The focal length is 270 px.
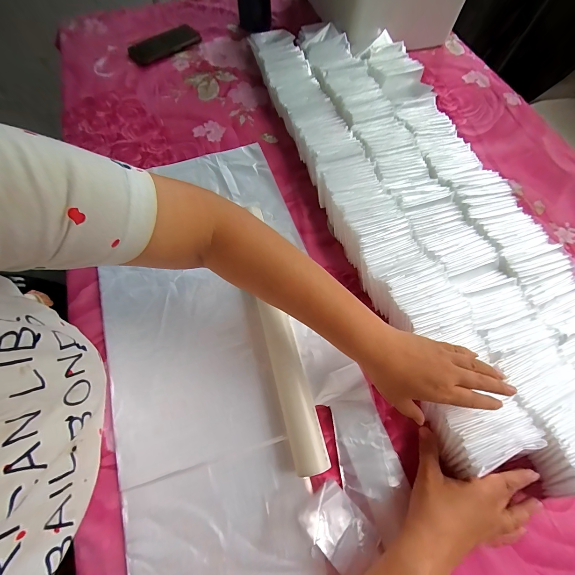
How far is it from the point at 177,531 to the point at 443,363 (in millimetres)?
332

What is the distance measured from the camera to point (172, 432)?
332 millimetres

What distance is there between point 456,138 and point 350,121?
18.8 cm

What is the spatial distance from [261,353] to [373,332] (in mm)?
168

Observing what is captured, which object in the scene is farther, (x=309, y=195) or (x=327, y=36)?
(x=327, y=36)

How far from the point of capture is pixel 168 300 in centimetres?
39.5

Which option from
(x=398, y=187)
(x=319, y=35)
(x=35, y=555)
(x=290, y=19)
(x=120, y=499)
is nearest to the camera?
(x=35, y=555)

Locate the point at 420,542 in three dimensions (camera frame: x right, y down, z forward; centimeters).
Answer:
(12.1, 23.2, 24.5)

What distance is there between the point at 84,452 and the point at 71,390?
6.6 cm

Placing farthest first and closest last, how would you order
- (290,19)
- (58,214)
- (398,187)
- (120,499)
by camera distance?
(290,19)
(398,187)
(120,499)
(58,214)

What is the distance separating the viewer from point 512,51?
3.622ft

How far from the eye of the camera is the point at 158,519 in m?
0.29

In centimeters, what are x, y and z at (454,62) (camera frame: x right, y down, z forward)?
(38.1, -51.1, 61.4)

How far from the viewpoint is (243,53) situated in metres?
0.61

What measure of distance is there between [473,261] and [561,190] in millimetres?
282

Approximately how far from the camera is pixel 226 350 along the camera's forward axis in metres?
0.37

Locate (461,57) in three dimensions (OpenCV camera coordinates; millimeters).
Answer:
(400, -529, 621)

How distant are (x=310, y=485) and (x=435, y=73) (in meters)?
0.81

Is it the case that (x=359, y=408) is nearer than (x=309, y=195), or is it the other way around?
(x=359, y=408)

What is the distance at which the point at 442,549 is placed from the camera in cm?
24.3

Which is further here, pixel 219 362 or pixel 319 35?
pixel 319 35

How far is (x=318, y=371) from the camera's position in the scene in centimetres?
36.2

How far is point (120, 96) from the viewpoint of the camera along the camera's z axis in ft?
1.71
